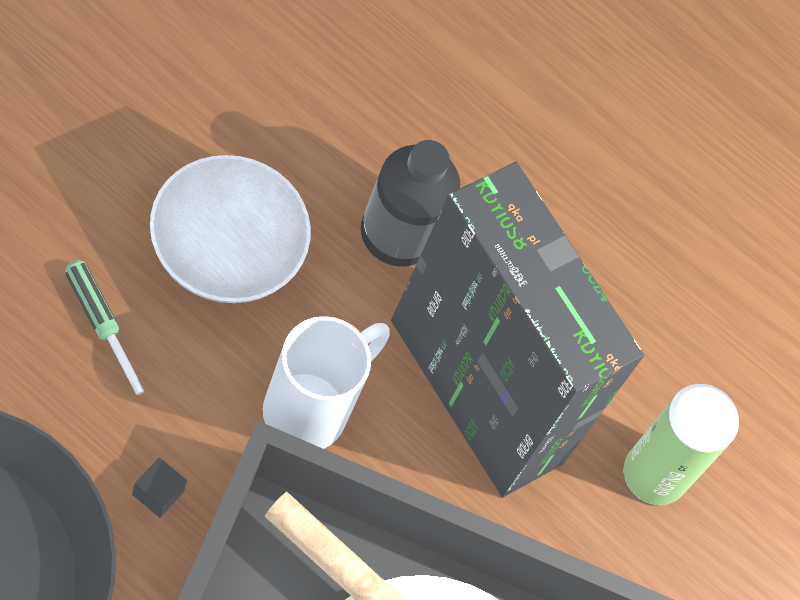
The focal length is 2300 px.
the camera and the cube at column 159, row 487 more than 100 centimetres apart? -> Yes.
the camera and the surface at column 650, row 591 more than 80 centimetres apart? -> Yes.
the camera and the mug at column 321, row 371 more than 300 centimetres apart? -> No.
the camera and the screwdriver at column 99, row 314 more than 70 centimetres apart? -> Yes.
